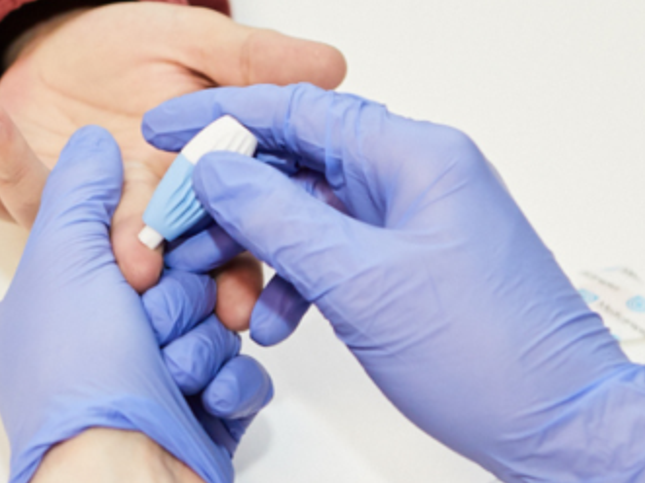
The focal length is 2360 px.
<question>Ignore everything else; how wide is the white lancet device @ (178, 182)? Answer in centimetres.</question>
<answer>Best guess: 1.8 centimetres.</answer>
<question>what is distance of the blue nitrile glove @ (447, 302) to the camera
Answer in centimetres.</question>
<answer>69.6 centimetres.</answer>
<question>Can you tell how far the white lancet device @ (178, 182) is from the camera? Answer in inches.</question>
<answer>About 29.3 inches from the camera.</answer>
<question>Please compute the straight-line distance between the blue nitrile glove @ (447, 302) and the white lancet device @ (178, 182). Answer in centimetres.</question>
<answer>Straight line: 9.9 centimetres.</answer>
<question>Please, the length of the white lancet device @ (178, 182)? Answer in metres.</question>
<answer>Roughly 0.049 metres.</answer>
